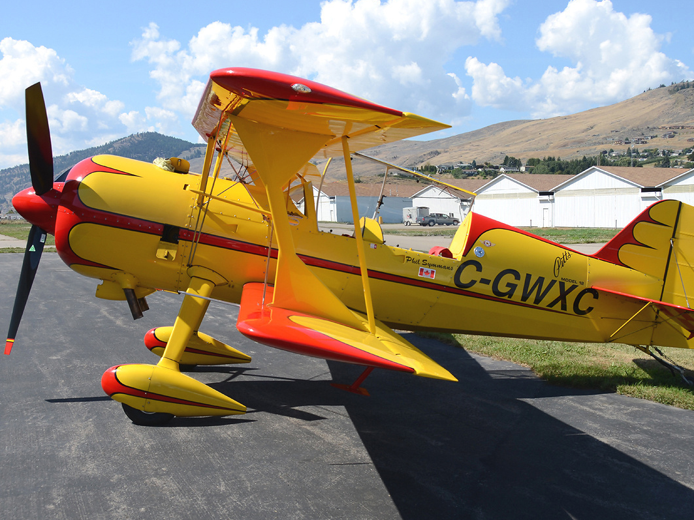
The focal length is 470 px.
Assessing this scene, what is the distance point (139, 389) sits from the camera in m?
4.70

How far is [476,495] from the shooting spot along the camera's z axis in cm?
372

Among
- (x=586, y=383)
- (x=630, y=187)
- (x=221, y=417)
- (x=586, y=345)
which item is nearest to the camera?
(x=221, y=417)

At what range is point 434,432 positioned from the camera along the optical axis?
4.90 meters

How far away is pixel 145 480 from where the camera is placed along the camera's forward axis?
12.6 ft

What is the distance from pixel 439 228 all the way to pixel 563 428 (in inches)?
1696

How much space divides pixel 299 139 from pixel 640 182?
44950 millimetres

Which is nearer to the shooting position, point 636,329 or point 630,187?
point 636,329

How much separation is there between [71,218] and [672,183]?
45.0 meters

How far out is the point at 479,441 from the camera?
4699 mm

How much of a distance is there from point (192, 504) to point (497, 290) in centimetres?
393

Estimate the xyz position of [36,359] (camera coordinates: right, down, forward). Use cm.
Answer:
(-446, 142, 691)

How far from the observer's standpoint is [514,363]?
7327 millimetres

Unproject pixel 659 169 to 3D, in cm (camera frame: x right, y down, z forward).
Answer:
(3052, -880, 4490)

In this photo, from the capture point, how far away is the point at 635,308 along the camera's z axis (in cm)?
592

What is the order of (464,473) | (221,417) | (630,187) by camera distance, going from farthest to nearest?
1. (630,187)
2. (221,417)
3. (464,473)

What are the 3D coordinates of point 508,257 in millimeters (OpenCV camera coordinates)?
(1984, -33, 5696)

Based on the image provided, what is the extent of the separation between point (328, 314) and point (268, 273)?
94 cm

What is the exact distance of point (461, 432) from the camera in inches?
193

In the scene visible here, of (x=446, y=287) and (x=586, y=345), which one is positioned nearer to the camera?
(x=446, y=287)

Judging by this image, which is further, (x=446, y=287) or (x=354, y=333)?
(x=446, y=287)

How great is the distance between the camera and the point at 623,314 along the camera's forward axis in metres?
5.92

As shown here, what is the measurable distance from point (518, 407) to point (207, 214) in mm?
4284
